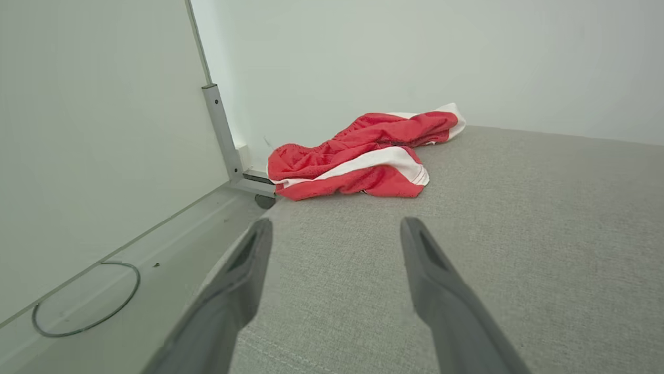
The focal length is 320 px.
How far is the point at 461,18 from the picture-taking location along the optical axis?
65.4cm

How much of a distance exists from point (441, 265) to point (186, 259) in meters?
1.007

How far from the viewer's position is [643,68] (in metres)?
0.546

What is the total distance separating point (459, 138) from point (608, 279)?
0.300 metres

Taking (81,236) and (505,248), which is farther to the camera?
(81,236)

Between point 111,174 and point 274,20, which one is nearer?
point 111,174

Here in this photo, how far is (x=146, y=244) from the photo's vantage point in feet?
3.104

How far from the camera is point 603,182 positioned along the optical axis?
0.338 metres

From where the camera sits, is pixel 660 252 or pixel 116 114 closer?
pixel 660 252

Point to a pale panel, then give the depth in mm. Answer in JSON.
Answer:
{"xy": [43, 99], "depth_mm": 616}

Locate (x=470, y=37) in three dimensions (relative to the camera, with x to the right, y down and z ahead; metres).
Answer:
(0.275, -0.298, 0.658)

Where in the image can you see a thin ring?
(102,263)

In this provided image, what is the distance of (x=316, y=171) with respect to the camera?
16.46 inches

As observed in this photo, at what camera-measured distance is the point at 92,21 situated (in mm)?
676

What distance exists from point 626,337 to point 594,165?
0.792 feet

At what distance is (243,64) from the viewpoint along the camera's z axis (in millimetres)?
954

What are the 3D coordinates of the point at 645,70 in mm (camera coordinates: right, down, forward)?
(541, -204, 545)

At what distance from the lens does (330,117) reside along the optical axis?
889mm

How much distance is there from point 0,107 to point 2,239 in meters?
0.247
